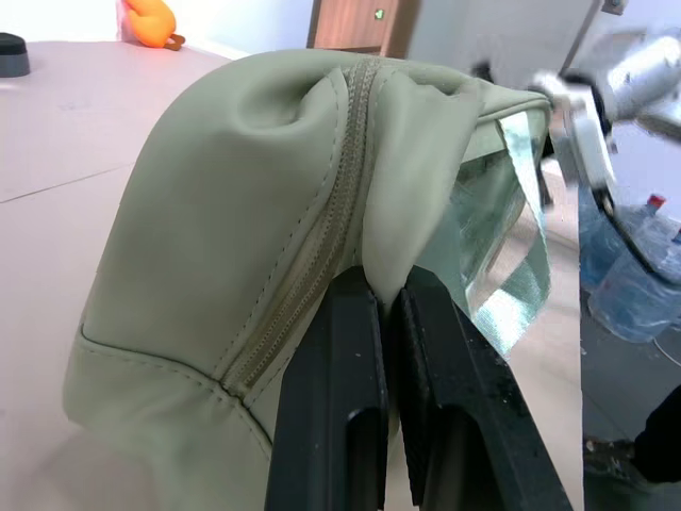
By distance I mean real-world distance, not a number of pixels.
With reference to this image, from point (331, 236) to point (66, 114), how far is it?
43.9cm

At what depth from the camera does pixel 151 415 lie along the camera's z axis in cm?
11.9

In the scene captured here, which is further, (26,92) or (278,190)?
(26,92)

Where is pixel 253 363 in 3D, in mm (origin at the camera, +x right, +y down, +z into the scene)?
(-22, 27, 106)

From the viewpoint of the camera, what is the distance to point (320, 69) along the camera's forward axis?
0.332ft

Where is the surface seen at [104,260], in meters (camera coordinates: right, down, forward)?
(-0.063, 0.001, 0.109)

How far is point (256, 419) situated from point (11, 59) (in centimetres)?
54.6

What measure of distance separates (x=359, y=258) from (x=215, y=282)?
36mm

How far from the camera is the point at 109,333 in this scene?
11.3cm

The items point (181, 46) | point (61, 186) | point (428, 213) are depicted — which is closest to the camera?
point (428, 213)

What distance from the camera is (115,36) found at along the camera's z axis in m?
0.686

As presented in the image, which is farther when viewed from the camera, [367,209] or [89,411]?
[89,411]

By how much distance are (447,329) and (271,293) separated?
4.7 centimetres

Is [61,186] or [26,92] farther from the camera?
[26,92]

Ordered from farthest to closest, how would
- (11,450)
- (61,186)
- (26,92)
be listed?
(26,92) > (61,186) > (11,450)

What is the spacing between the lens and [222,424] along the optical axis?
111 mm

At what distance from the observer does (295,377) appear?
0.063 metres

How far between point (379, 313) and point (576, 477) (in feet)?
0.582

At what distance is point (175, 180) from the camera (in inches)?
3.74

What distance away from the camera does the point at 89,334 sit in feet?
0.381

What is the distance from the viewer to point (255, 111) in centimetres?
9.4

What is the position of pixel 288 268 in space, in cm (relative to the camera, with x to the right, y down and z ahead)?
(-1.2, 0.3, 9.8)

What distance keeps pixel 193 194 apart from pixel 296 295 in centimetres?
3.3
